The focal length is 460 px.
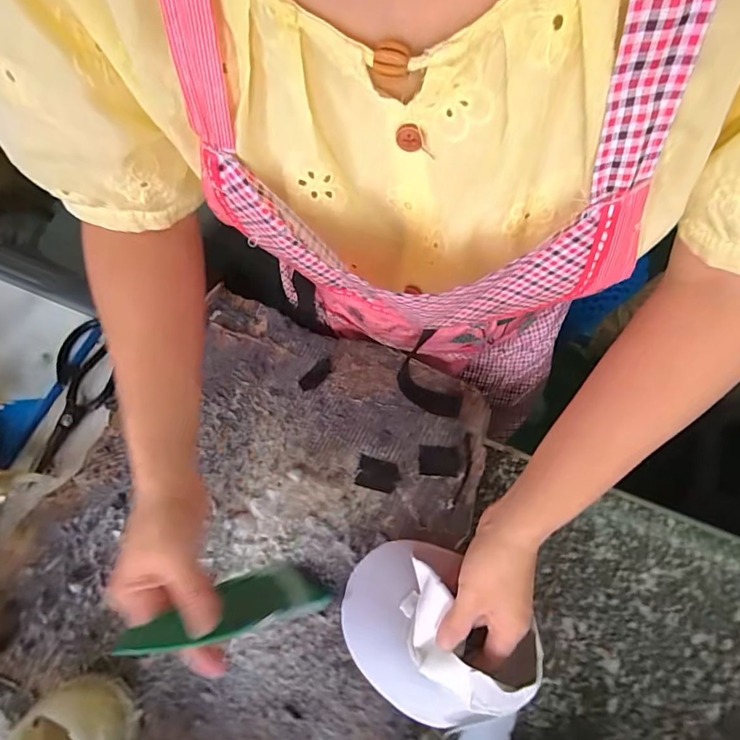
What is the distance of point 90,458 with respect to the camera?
17.51 inches

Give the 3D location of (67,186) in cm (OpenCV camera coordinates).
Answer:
(-17.1, -10.4, 27.1)

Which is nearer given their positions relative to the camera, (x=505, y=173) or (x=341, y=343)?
(x=505, y=173)

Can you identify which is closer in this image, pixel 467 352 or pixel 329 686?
pixel 329 686

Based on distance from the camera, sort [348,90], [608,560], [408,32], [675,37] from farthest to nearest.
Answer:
[608,560] > [348,90] > [408,32] > [675,37]

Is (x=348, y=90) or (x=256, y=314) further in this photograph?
(x=256, y=314)

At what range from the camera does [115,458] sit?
0.45m

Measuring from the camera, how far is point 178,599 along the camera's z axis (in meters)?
0.28

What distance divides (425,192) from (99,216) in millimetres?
209

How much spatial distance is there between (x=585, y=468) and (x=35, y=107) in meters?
0.35

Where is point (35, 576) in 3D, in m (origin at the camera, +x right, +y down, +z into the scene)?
(-0.290, 0.181, 0.406)

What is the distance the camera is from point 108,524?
0.43 metres

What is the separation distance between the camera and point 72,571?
414 millimetres

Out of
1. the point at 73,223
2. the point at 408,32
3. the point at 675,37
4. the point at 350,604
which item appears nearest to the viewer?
the point at 675,37

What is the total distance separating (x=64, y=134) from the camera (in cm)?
23.3

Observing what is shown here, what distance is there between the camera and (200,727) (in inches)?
14.72

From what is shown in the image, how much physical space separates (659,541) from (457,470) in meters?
0.20

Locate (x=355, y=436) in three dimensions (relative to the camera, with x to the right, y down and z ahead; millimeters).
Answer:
(-13, 67, 462)

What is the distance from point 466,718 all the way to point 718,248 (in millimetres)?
352

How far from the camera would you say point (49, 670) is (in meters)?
0.39

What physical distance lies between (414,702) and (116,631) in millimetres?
262

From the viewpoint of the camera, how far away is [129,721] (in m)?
0.36

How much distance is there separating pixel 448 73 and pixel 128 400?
0.27 meters
